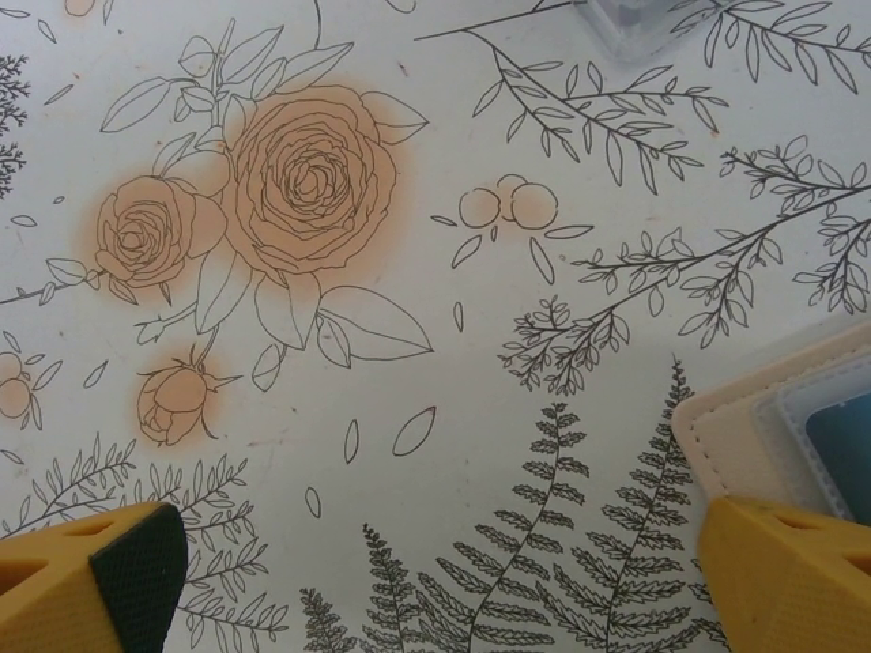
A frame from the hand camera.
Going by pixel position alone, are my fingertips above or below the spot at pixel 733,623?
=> above
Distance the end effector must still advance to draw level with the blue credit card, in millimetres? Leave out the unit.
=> 5
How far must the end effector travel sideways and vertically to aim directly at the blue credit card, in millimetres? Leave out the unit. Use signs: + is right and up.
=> +67, +17
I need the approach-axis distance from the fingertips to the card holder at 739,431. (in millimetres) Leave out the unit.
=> 8
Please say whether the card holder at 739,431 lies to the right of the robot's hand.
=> yes
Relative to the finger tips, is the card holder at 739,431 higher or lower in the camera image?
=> higher
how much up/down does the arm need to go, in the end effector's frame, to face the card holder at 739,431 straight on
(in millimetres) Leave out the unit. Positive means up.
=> +14
